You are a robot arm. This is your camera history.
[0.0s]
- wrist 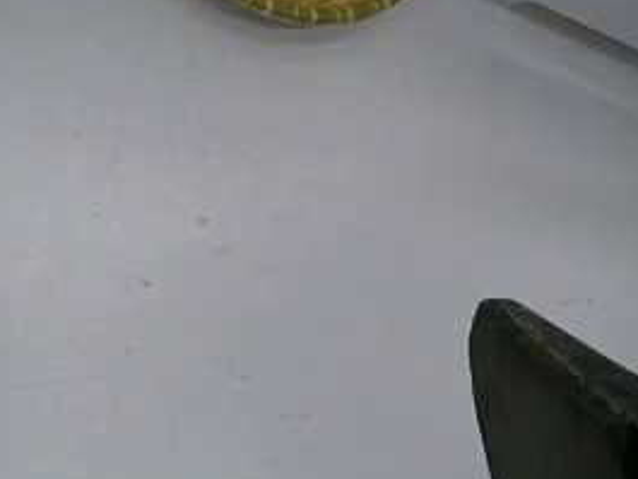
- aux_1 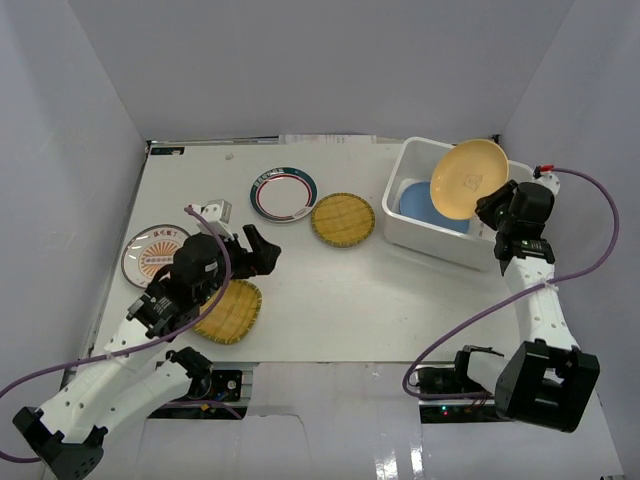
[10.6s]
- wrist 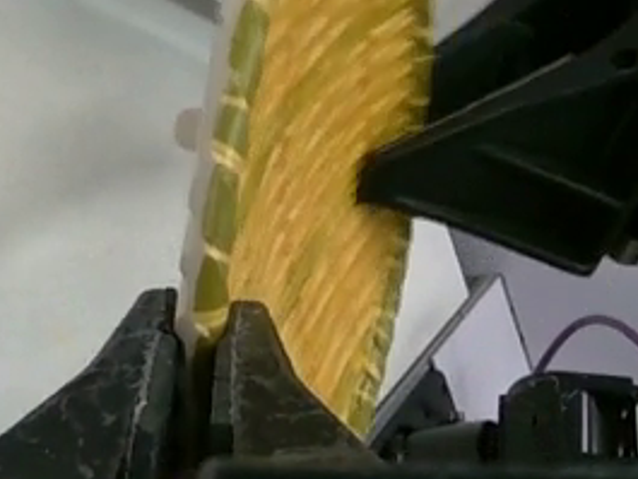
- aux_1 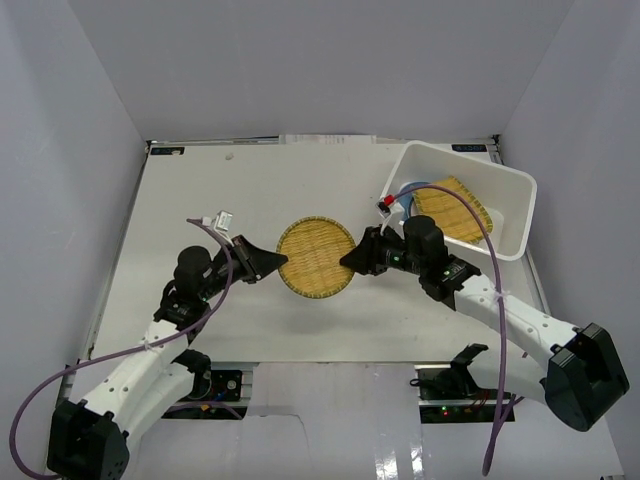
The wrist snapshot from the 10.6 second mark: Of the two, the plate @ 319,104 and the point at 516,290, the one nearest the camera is the plate @ 319,104.
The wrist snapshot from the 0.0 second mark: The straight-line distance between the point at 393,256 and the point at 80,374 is one hundred sixty millimetres.
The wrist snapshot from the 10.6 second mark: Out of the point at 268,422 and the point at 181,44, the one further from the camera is the point at 181,44.
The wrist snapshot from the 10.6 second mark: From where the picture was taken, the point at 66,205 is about four hundred one millimetres away.
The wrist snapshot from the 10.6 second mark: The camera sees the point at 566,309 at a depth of eight hundred fifty millimetres.
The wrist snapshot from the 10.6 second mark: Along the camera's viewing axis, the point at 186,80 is five hundred four millimetres out.
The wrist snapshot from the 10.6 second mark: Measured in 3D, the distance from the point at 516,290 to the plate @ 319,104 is six hundred sixty-seven millimetres.
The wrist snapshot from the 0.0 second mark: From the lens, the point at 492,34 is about five hundred nine millimetres away.
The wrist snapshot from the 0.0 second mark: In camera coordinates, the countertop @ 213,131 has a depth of four hundred ten millimetres.
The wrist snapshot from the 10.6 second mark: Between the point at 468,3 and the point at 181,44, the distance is one hundred fifty-nine millimetres.
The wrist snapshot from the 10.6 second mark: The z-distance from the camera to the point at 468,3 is five hundred twenty-three millimetres.
